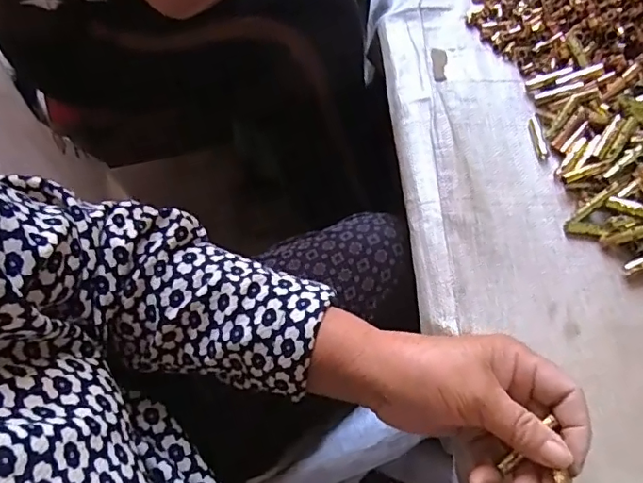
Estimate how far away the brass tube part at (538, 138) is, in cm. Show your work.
Edges: (531, 116), (544, 161)
Physical size ≈ 3.8 cm
Size in the image = √((544 − 531)² + (161 − 116)²) = 47 px
Focal length ≈ 530 px
Distance = focal length × physical size / size in the image = 530 × 3.8 / 47 = 42.9 cm
